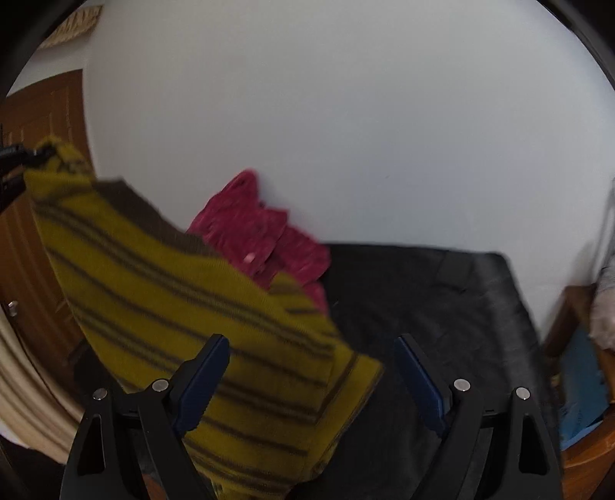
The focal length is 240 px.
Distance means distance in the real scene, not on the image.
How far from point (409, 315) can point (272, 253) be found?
38.9 centimetres

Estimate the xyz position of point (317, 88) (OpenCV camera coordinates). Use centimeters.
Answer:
(2.1, -42.8, 44.8)

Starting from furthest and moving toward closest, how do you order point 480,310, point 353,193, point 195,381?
point 353,193 → point 480,310 → point 195,381

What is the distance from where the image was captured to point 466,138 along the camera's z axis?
396 millimetres

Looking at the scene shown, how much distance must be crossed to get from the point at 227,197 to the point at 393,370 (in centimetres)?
60.5

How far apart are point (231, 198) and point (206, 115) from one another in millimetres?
277

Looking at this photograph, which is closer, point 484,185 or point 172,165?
point 484,185

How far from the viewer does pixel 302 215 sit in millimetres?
661

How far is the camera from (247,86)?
479mm

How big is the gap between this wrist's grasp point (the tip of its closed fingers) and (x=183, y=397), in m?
0.078

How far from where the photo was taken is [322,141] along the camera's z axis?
523mm

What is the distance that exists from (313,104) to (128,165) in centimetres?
84.2

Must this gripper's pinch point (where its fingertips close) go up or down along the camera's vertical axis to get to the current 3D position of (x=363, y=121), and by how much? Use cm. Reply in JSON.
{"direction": "up", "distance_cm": 37.8}

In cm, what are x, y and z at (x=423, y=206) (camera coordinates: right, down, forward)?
(28.5, -15.5, 53.1)

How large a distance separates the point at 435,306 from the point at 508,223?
12.76 inches

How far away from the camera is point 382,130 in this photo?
1.521ft

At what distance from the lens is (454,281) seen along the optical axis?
487 mm

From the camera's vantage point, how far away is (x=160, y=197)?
2.552 ft

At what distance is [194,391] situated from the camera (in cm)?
7.5

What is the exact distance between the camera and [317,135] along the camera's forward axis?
518 mm

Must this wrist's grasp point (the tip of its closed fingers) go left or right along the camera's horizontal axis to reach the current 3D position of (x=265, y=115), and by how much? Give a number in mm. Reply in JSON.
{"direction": "left", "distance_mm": 115}

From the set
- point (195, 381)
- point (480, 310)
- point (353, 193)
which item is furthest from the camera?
point (353, 193)

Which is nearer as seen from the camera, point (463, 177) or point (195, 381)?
point (195, 381)

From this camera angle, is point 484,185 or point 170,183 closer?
point 484,185

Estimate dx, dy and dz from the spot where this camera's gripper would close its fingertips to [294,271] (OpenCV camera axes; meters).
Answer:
(-0.038, -0.029, 0.481)

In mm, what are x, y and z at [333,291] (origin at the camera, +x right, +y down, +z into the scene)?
(59, 54, 558)

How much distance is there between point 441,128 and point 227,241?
0.603 m
